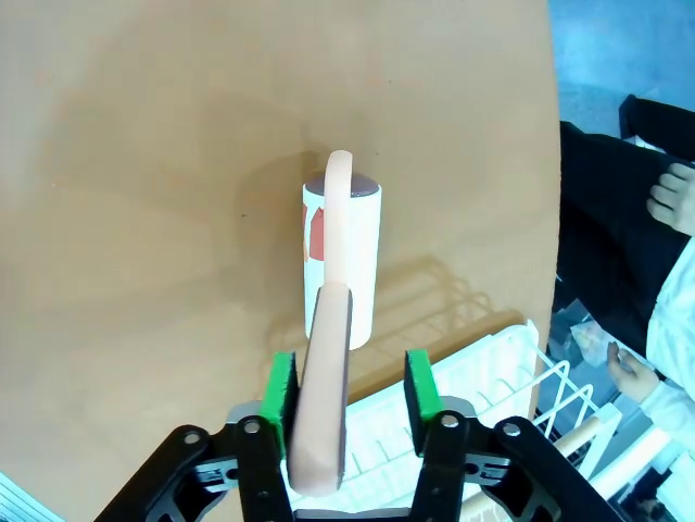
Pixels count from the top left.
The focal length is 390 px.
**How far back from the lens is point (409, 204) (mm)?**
264 mm

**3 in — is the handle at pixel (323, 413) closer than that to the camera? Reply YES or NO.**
NO

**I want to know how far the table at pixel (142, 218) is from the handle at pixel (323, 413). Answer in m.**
0.161 m

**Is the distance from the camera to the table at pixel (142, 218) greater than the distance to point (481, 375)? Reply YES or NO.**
NO

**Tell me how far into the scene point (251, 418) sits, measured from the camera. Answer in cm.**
10.3 cm

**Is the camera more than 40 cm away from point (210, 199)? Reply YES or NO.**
NO

